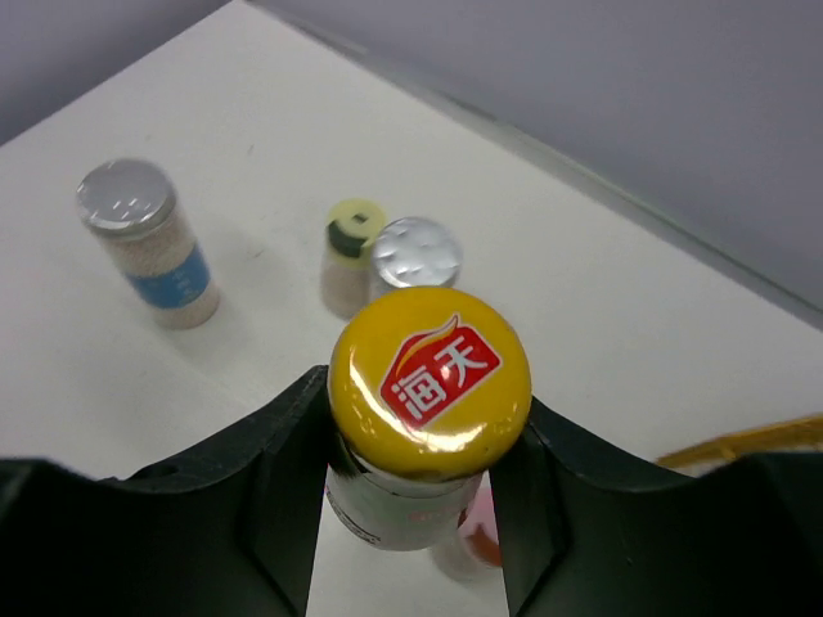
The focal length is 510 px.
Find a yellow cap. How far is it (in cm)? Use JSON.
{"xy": [430, 379], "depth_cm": 9.5}
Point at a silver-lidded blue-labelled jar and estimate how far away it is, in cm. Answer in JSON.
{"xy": [126, 198], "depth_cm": 31.8}
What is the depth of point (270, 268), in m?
0.475
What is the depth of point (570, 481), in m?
0.068
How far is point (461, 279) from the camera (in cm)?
49.3
